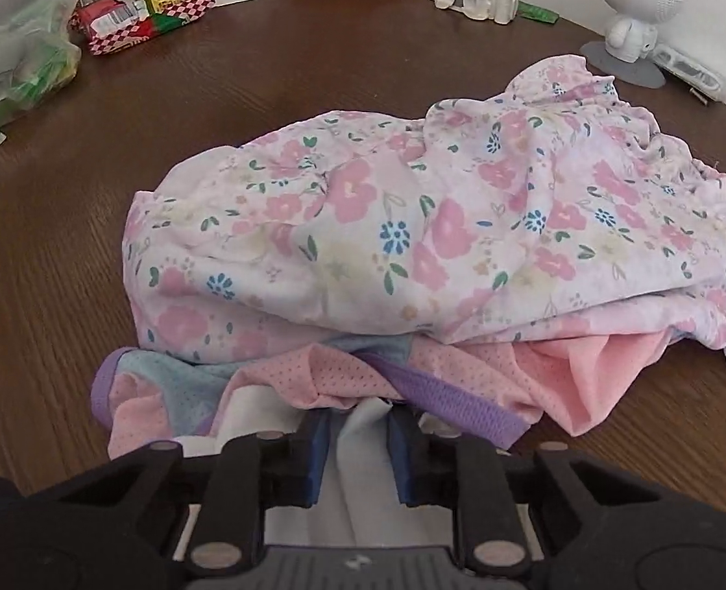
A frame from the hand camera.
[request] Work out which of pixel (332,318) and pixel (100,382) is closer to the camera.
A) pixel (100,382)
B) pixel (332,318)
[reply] B
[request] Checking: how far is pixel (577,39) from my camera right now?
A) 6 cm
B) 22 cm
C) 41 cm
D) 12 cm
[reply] C
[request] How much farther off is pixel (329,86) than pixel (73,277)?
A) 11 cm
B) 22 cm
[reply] A
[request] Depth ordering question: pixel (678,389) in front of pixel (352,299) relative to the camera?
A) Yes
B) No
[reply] B
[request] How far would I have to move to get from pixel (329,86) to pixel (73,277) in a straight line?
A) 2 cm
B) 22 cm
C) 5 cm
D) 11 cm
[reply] B
